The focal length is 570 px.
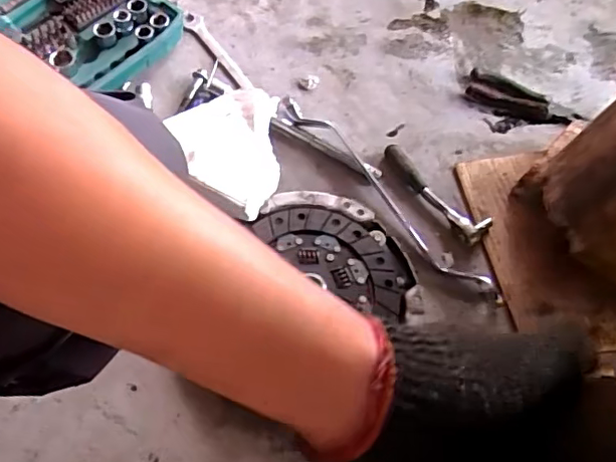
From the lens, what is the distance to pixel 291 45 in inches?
31.52

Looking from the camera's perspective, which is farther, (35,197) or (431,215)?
(431,215)

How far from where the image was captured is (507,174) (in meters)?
0.742

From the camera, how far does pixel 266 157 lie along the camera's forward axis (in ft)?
2.173

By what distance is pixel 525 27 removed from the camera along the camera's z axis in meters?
0.866

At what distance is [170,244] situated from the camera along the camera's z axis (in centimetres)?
23.1

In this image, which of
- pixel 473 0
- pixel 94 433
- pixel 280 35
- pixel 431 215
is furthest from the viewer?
pixel 473 0

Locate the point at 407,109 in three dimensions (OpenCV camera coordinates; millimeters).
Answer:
(131, -165, 775)

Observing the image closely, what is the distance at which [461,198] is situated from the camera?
72.8cm

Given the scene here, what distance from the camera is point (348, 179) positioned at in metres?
0.724

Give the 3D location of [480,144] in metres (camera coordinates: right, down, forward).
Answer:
(0.222, -0.116, 0.769)

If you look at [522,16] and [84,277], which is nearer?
[84,277]

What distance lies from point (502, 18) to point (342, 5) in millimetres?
243

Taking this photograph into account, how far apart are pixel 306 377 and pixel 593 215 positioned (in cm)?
45.3

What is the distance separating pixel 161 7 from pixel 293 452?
0.572 metres

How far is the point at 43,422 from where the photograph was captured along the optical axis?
561 mm

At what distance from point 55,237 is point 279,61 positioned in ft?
2.022

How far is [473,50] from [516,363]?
67.3 cm

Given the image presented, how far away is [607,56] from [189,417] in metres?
0.753

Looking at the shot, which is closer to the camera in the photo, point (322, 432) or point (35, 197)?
point (35, 197)

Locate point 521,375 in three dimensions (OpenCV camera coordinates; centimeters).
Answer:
(8.7, 5.8, 25.6)

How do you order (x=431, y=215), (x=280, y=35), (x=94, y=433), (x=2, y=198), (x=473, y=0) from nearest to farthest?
(x=2, y=198) → (x=94, y=433) → (x=431, y=215) → (x=280, y=35) → (x=473, y=0)

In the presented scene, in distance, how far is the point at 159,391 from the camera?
0.591 metres
